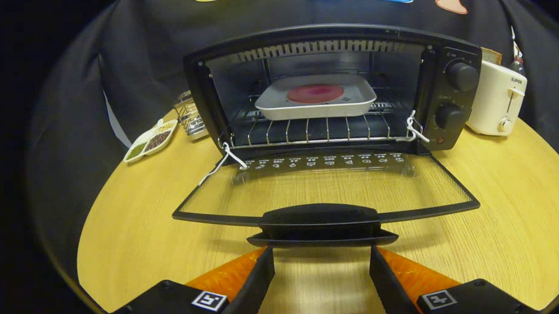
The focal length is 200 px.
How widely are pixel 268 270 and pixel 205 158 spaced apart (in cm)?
25.9

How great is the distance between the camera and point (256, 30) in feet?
0.541

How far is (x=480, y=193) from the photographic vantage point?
151 millimetres

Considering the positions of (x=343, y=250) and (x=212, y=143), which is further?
(x=212, y=143)

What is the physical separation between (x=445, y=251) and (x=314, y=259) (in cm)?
13.0

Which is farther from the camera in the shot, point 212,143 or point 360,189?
point 212,143

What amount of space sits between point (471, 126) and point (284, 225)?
14.70 inches

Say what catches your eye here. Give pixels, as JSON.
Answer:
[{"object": "pale tabletop", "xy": [517, 214]}]

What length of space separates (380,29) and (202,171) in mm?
320

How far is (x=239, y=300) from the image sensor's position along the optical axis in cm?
7.2

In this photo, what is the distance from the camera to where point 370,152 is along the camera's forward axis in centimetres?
24.0

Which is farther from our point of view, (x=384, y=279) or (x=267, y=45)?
(x=267, y=45)

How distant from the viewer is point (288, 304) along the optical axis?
12.9cm

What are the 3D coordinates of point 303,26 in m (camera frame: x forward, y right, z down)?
(0.152, 0.013, -0.143)

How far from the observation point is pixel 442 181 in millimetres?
181

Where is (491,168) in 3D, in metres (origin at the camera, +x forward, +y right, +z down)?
(0.170, 0.300, 0.011)

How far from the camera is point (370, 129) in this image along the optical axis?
24.3 centimetres

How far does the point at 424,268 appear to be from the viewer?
0.259 ft
